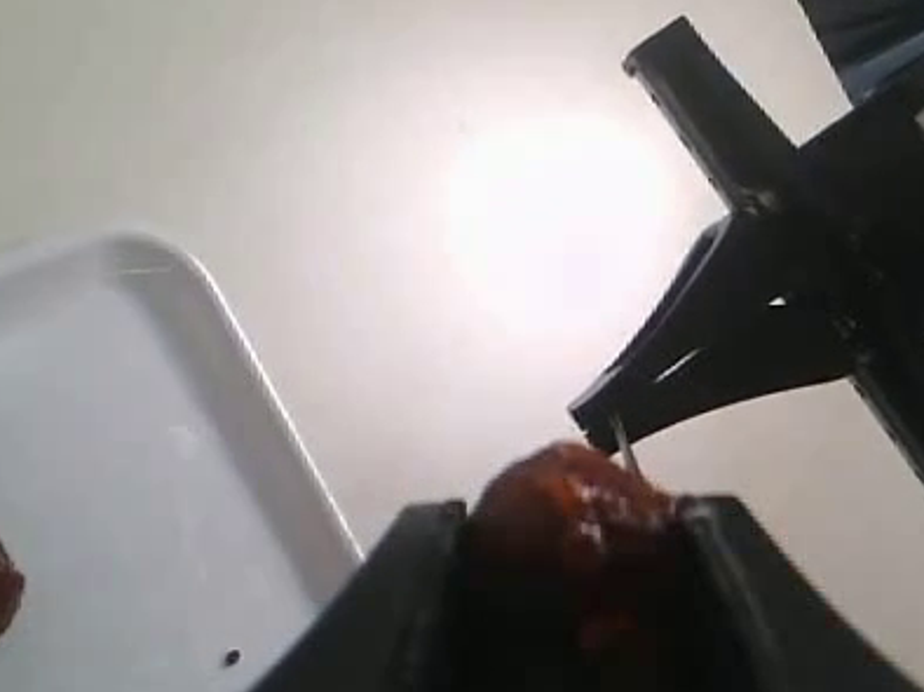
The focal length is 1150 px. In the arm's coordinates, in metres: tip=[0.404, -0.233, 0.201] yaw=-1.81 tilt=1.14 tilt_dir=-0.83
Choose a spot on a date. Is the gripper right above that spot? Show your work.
Date: at (575, 620)
Where the gripper would land: (575, 583)
Error right in the picture ≈ -0.010 m
Error up in the picture ≈ -0.006 m
Picture right, in the arm's axes = (cos(yaw), sin(yaw)) = (cos(-1.81), sin(-1.81)) = (-0.237, -0.972)
Picture up, in the arm's axes = (-sin(yaw), cos(yaw)) = (0.972, -0.237)
Move = error right × picture right + error up × picture up = -0.010 × (-0.237, -0.972) + (-0.006) × (0.972, -0.237) = (-0.003, 0.011) m
New position = tip + move = (0.404, -0.233) + (-0.003, 0.011) = (0.401, -0.222) m
Length of the move = √((-0.003)² + 0.011²) = 0.011 m
Lined up (within 0.02 m)? 0.011 < 0.02, so yes
